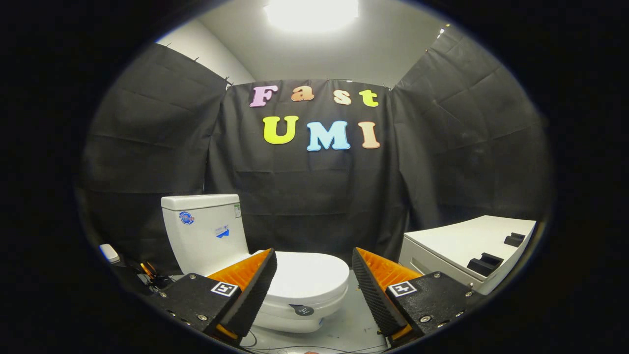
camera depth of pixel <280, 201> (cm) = 115
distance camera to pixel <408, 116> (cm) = 110
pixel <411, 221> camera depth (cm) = 106
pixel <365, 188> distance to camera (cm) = 118
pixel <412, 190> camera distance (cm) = 106
